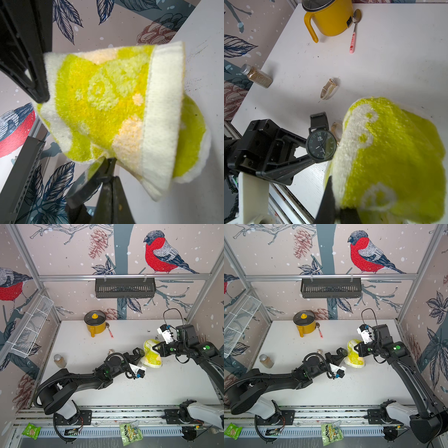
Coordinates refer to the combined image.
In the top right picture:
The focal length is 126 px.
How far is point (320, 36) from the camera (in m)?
0.556
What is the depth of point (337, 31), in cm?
50.3
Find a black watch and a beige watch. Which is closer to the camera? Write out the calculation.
Black watch: pixel (321, 146), depth ~ 16.2 cm
Beige watch: pixel (327, 89), depth ~ 45.4 cm
Depths: 16.2 < 45.4
Answer: black watch
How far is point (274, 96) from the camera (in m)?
0.564
